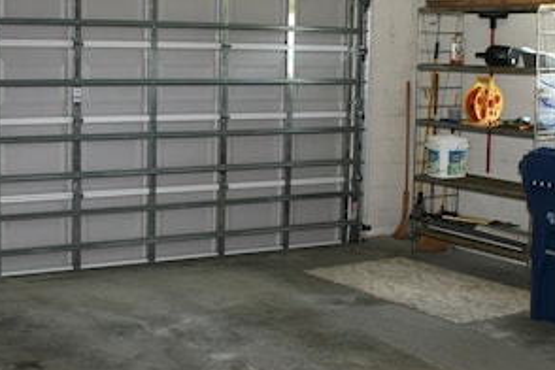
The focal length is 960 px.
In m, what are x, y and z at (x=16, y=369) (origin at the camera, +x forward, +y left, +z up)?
(5.18, 1.40, -0.99)

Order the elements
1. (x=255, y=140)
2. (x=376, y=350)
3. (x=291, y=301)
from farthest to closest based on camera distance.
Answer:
(x=255, y=140) > (x=291, y=301) > (x=376, y=350)

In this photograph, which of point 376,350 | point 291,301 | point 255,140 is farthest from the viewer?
point 255,140

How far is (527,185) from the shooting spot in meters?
6.36

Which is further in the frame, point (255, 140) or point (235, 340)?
point (255, 140)

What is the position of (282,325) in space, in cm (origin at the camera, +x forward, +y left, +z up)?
(612, -3, -89)

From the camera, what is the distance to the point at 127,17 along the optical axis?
749cm

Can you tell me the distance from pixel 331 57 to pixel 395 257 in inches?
73.0

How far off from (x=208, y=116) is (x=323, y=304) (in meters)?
2.10

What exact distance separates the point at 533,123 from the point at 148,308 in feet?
10.7

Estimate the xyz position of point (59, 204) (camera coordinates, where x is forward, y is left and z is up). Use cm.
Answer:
(740, 168, -15)

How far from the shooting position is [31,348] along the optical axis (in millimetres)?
5525

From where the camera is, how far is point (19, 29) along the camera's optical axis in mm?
7068

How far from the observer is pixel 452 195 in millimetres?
8773

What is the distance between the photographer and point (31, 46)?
23.3ft

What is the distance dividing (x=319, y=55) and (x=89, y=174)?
2343 mm

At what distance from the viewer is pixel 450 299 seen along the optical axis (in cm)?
682

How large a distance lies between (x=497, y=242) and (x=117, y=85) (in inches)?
126

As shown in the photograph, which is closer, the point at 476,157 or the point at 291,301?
the point at 291,301

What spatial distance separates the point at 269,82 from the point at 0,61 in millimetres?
2250

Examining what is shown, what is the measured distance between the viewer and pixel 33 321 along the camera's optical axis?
19.9ft

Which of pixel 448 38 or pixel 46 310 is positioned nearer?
pixel 46 310

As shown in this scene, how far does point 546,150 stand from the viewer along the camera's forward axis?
6.34 metres
